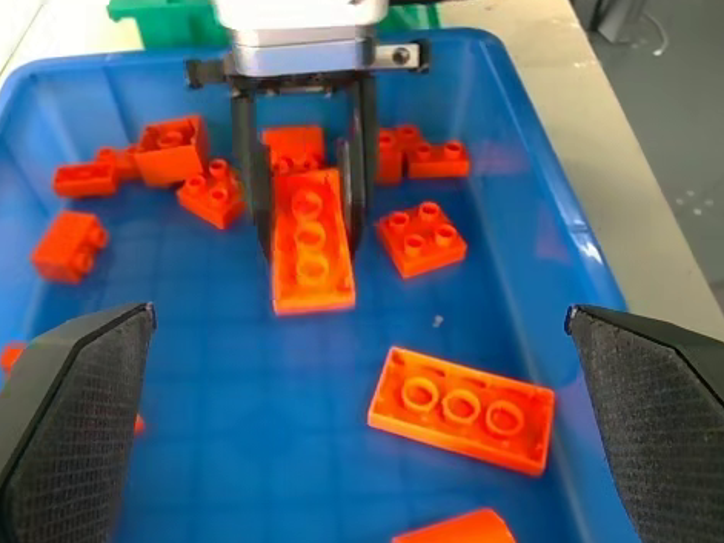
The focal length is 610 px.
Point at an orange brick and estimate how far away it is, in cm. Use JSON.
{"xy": [445, 405], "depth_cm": 20.8}
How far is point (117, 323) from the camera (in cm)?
8.6
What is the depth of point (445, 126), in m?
0.301
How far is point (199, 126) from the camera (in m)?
0.294
